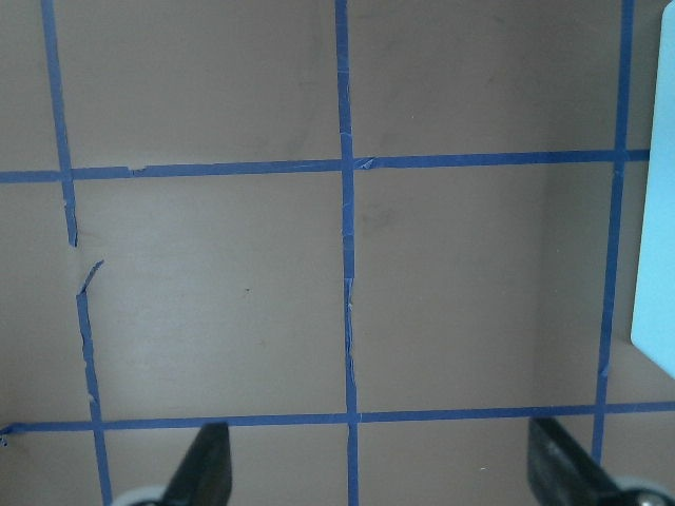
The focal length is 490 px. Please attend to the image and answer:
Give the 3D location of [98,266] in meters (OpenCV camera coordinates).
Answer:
(-0.219, 0.012, 0.446)

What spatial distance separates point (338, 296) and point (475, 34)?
0.254 m

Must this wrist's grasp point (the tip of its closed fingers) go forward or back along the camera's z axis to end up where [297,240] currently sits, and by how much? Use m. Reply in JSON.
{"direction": "forward", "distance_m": 0.281}

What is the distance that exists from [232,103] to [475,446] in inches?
15.47

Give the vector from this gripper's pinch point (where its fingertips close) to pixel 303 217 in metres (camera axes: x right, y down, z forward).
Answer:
(-0.044, -0.089, 0.277)

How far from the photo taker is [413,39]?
0.409 meters

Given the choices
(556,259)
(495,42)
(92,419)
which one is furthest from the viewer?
(92,419)

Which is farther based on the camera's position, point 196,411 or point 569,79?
point 196,411

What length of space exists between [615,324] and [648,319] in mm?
33

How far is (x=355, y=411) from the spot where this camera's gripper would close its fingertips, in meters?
0.327

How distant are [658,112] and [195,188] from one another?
1.322 ft

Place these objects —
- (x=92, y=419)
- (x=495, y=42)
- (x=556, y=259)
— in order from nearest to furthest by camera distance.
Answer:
1. (x=495, y=42)
2. (x=556, y=259)
3. (x=92, y=419)

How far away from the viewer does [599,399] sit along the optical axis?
0.471 meters

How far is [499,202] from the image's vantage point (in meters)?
0.435

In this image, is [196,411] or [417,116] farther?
[196,411]

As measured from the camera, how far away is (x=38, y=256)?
17.49 inches

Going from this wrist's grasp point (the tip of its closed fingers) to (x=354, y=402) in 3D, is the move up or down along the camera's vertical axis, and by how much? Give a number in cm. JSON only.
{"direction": "down", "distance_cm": 8.6}

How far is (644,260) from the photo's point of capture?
434mm

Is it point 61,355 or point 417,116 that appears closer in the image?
point 417,116

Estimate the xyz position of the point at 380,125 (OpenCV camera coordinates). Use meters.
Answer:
(0.035, -0.110, 0.422)

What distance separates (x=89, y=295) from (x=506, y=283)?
38.4 cm

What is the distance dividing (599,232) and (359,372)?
0.254 m

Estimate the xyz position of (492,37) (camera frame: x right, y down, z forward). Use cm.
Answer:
(12.7, -18.0, 40.8)

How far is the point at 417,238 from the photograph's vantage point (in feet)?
1.448

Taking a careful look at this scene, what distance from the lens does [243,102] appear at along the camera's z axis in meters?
0.419

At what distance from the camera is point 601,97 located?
1.371 feet

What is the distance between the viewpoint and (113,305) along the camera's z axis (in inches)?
17.83
